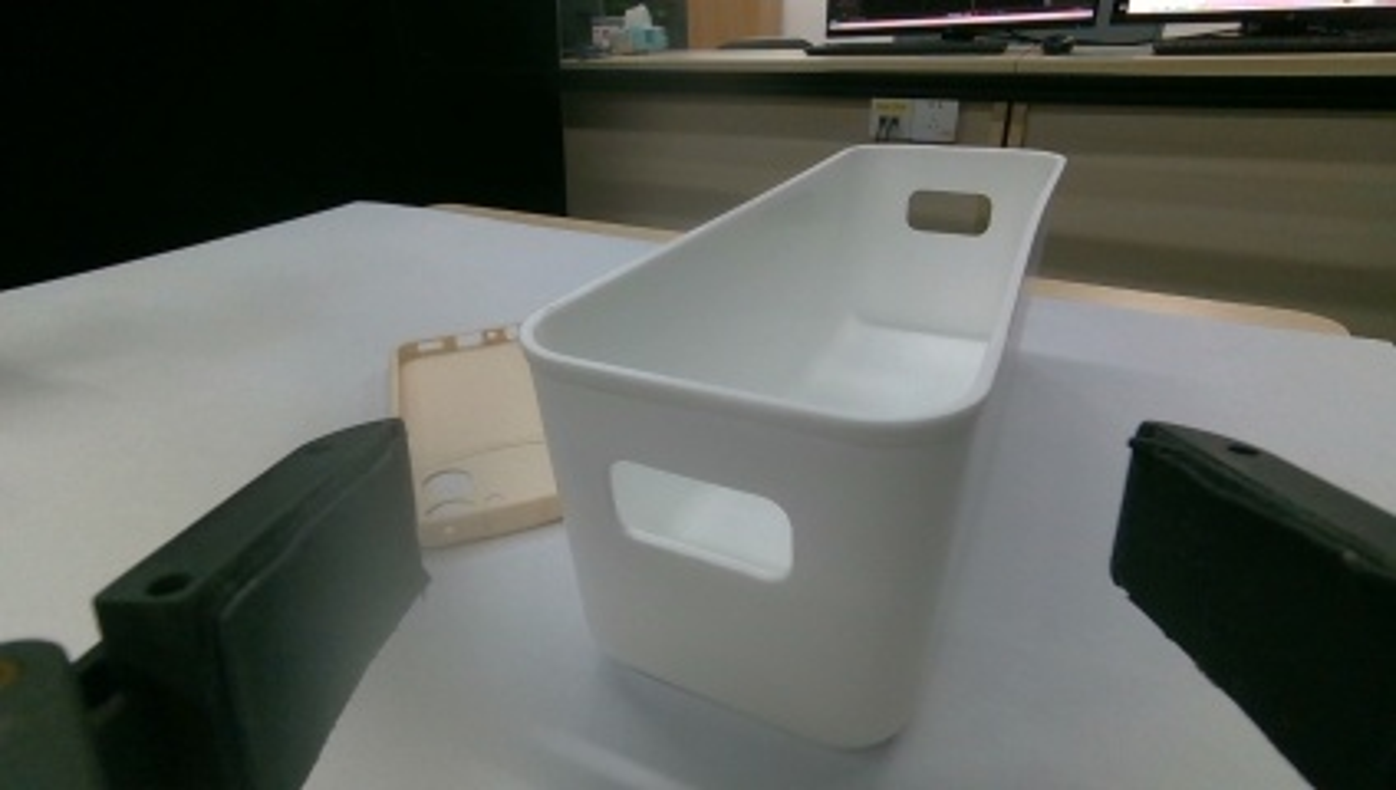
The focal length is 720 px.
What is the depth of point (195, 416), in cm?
33.3
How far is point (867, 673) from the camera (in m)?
0.150
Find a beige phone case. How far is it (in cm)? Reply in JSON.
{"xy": [465, 436], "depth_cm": 30.3}
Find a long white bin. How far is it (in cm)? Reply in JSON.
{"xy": [775, 409], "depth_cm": 12.3}
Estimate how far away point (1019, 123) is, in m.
1.354
